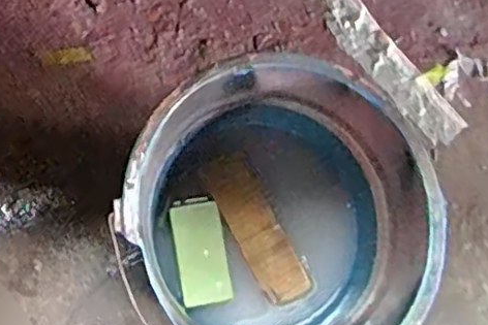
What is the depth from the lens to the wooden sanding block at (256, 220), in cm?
67.1
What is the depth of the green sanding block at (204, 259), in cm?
64.7
